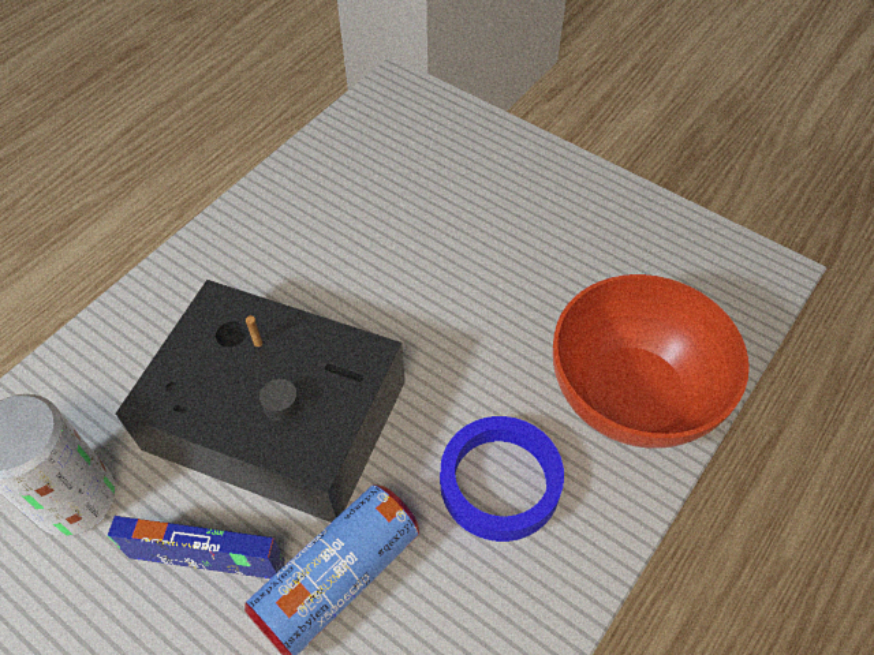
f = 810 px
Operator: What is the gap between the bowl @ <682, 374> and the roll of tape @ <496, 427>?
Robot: 1.2 inches.
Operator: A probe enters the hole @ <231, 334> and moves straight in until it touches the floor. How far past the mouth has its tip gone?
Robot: 0.8 inches.
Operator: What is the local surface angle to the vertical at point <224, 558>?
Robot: 1 degree.
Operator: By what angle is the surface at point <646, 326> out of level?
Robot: 49 degrees.
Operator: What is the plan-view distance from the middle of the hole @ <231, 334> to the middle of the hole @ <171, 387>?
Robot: 2.6 inches.
